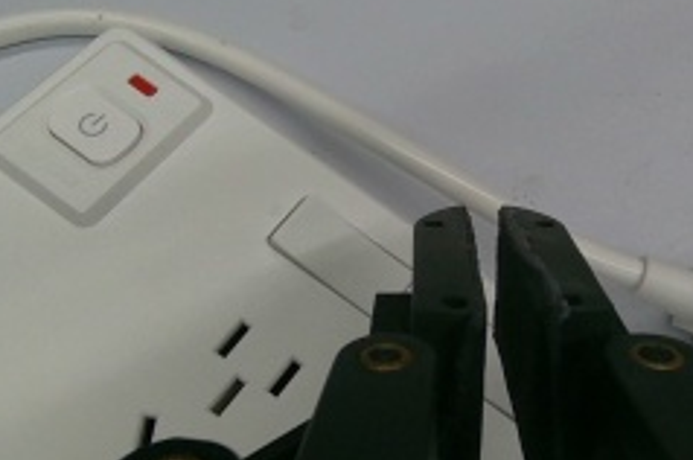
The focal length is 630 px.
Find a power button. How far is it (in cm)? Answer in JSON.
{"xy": [94, 126], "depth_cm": 13.1}
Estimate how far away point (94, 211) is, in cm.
12.6
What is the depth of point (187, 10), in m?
0.18
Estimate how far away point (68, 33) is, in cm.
16.5
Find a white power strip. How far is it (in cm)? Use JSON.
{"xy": [112, 286], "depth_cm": 12.2}
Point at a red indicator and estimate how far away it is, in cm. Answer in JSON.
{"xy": [141, 85], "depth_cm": 13.7}
